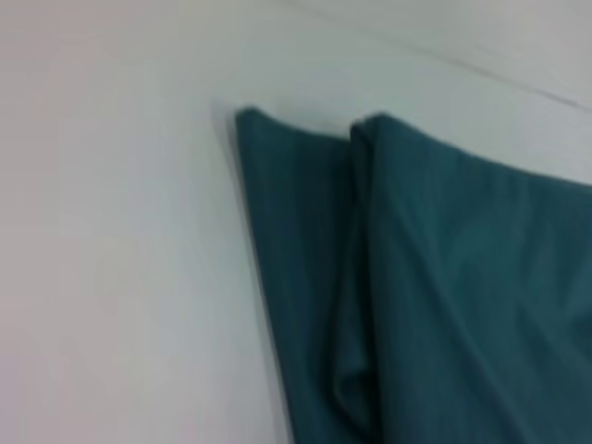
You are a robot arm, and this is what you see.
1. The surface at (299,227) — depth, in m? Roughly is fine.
0.27
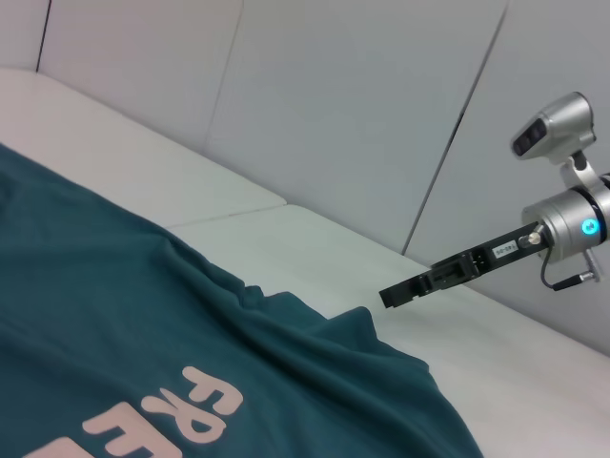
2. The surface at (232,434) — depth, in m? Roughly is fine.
0.36
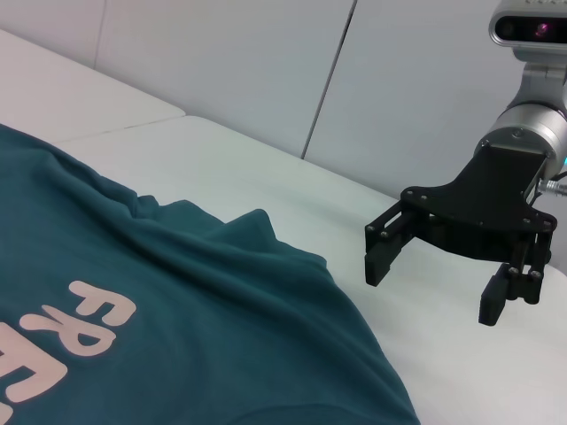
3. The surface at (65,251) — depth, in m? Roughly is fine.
0.39
